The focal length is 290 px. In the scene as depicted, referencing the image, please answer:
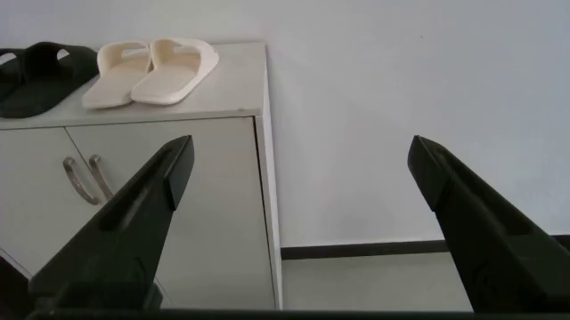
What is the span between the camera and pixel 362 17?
24.04 inches

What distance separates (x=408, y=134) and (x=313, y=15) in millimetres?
414

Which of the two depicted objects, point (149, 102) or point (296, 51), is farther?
point (296, 51)

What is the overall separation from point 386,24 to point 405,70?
0.416ft

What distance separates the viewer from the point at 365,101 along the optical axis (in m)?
0.738

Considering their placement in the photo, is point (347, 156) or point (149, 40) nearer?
point (149, 40)

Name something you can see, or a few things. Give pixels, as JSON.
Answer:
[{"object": "cream slippers", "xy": [151, 71]}]

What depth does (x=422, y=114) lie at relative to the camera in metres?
0.778

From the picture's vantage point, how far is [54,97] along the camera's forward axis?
1.411ft

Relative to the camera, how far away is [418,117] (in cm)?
78.3

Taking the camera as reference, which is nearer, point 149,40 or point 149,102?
point 149,102

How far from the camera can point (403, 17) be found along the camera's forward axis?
61.7 centimetres

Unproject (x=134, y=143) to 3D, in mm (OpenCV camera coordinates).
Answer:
(-212, -22, 412)

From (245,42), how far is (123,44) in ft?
0.775

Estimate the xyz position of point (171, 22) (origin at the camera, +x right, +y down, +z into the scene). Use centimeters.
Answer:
(-22.5, -27.4, 57.9)

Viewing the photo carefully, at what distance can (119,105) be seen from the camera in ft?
1.338

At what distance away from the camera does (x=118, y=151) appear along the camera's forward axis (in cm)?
41.8

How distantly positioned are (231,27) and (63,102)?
0.334m
